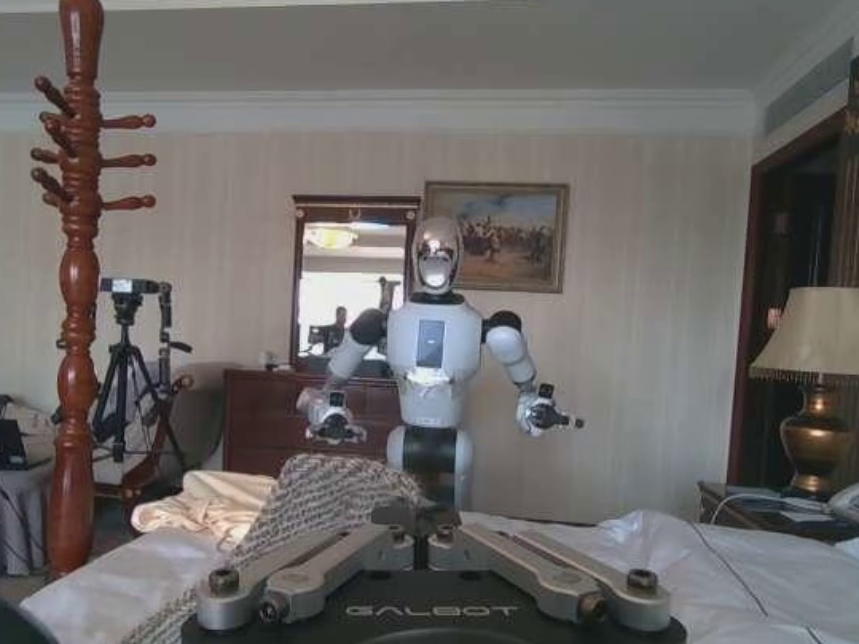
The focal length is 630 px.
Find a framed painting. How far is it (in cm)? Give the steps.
Position in the image: (494, 238)
Opposite edges: (492, 290), (495, 183)
Span in pixels = √((495 - 492)² + (290 - 183)²) = 107 px
Physical span ≈ 60.0 cm
Distance from the camera = focal length · physical span / span in pixels = 630 · 60.0 / 107 = 353.3 cm
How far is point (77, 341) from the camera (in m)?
1.365
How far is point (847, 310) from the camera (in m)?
2.028
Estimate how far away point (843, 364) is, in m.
1.982
